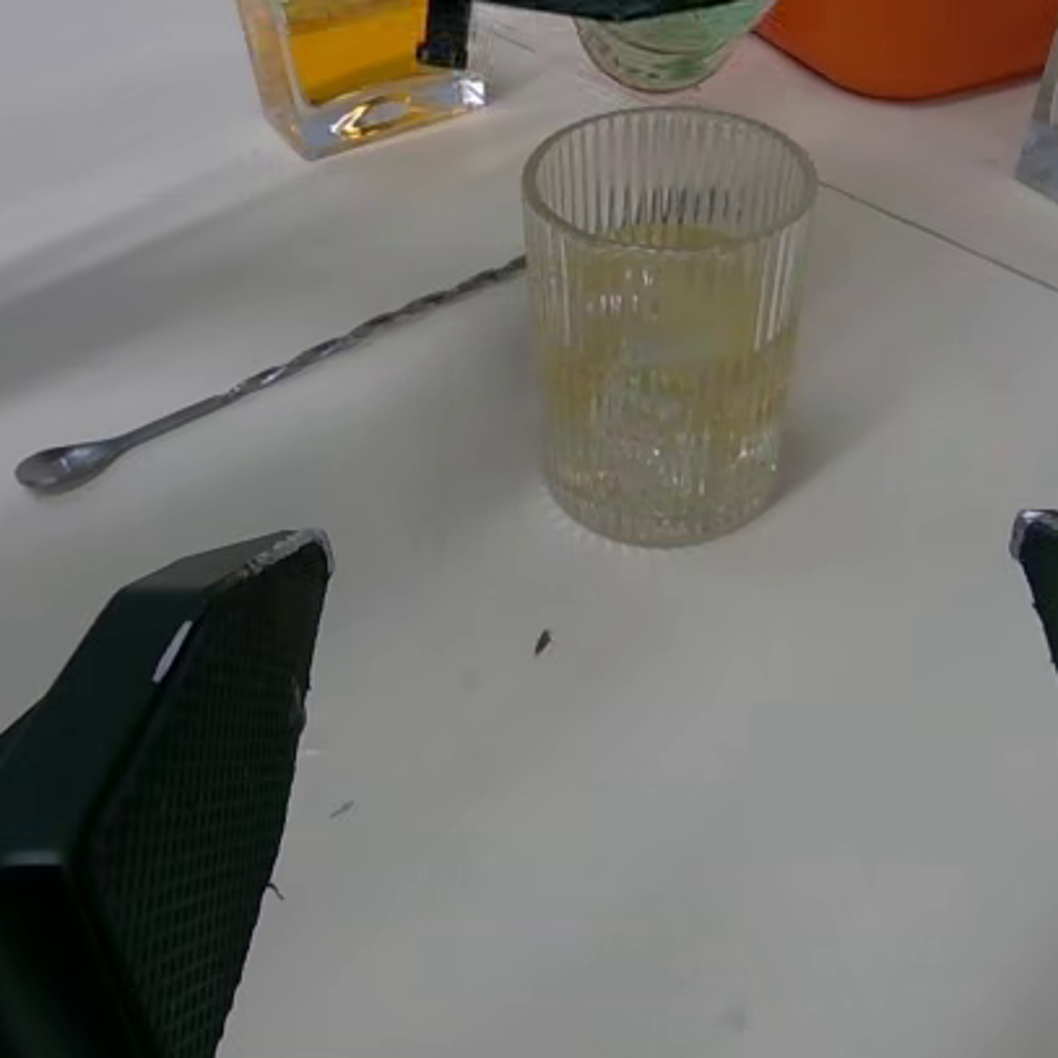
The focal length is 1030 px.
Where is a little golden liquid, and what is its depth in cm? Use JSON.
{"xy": [666, 347], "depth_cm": 23.6}
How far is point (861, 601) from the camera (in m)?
0.260
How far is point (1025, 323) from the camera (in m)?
0.344
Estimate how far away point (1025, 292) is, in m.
0.358
